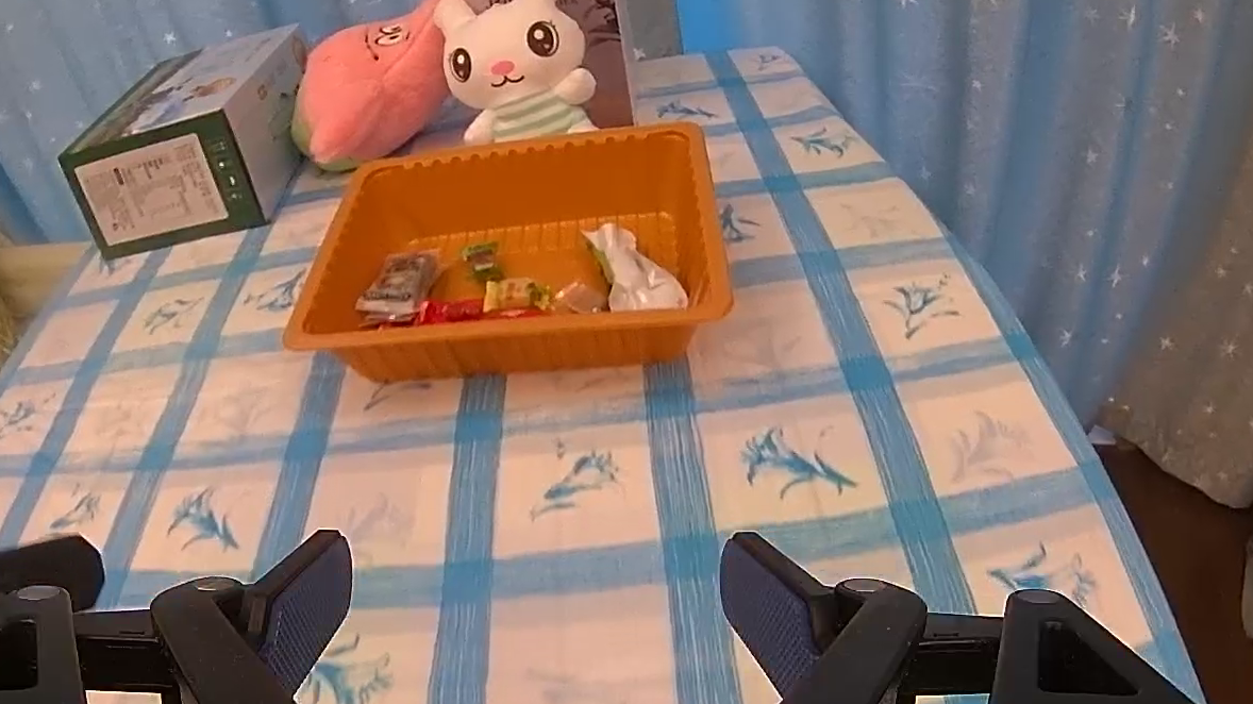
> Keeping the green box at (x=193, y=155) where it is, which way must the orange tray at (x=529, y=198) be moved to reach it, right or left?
Left
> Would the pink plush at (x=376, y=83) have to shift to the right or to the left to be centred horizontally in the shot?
Right
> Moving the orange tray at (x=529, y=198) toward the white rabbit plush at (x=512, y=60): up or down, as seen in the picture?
Up
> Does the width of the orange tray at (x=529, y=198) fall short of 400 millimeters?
Yes
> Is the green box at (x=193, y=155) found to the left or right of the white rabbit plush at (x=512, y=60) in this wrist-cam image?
Left
